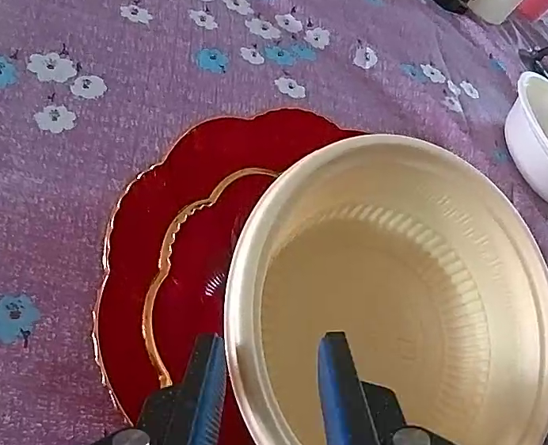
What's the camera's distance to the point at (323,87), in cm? Roughly 33.3 centimeters.
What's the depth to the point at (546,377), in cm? Depth: 16.5 centimeters.
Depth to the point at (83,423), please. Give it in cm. Estimated at 16.0 centimeters.
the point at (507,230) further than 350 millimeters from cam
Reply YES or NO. NO
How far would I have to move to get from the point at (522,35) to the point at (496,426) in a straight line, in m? ~0.639 meters
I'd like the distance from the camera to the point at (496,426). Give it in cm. About 16.6 centimeters.
